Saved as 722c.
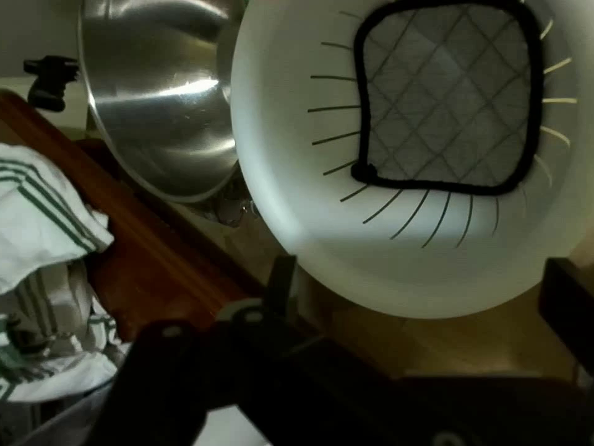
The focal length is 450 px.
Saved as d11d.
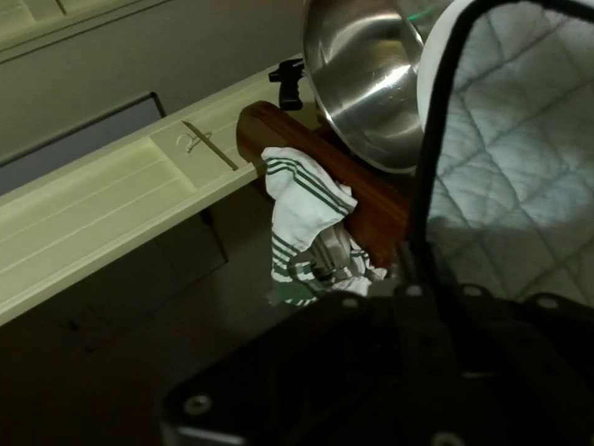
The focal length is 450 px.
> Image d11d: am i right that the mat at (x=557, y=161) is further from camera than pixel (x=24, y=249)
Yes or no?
No
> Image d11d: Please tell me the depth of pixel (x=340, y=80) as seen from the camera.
644 millimeters
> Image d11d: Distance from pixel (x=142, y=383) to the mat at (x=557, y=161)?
1943 millimeters
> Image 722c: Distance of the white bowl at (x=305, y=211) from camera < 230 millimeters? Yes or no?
No
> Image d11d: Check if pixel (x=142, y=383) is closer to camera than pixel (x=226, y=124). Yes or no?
No
